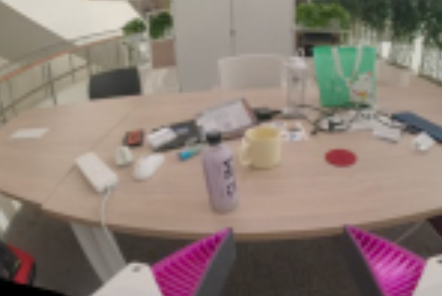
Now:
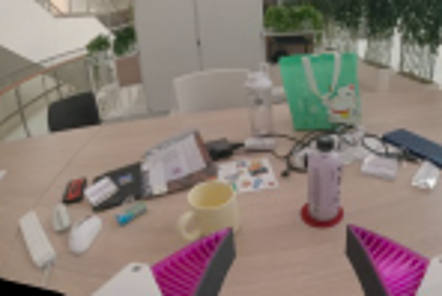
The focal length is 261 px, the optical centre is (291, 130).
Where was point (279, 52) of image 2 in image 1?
[308, 46]
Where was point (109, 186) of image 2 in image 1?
[168, 134]
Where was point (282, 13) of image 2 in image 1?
[312, 10]
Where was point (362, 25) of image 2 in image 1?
[387, 27]
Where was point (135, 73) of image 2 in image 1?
[170, 56]
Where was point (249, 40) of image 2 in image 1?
[280, 33]
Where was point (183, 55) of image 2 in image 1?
[217, 42]
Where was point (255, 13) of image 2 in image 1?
[287, 8]
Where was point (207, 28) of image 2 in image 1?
[241, 19]
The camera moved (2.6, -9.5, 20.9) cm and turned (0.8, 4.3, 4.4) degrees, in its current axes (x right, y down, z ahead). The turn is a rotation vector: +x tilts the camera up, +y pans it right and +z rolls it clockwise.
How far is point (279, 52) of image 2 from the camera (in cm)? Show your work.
Match in image 1: (308, 46)
Lens distortion: small
With the camera's turn undone = (308, 46) rotated by (-0.8, -4.3, -4.4) degrees = (282, 50)
Parallax in x = 282 - 279 = 3 px, too small to triangulate
Estimated depth ≈ 328.8 cm
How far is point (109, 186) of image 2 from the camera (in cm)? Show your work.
Match in image 1: (168, 134)
Lens distortion: too large to triangulate
Estimated depth ≈ 57.0 cm
